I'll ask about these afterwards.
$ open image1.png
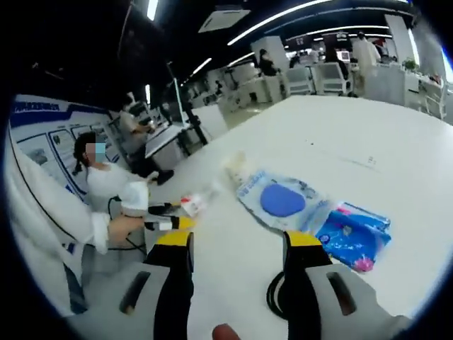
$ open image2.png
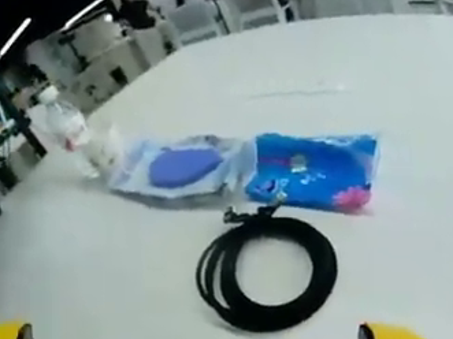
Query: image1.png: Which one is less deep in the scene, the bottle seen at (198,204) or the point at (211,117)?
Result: bottle seen at (198,204)
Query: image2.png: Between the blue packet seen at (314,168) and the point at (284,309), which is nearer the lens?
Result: point at (284,309)
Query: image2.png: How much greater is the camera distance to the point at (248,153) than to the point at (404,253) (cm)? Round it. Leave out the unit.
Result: 13
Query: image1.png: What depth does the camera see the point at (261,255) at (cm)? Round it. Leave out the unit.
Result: 23
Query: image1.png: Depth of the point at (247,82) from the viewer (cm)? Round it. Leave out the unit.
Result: 409
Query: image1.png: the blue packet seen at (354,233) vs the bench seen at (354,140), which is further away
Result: bench
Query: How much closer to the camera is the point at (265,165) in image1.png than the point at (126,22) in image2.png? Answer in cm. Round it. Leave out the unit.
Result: 280
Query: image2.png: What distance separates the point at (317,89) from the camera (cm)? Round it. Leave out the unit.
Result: 45
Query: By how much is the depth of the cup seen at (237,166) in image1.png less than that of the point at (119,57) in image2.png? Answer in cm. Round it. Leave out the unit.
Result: 385
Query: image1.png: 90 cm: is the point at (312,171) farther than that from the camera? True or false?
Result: False.
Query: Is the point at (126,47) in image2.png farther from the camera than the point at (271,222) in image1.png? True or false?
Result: True.
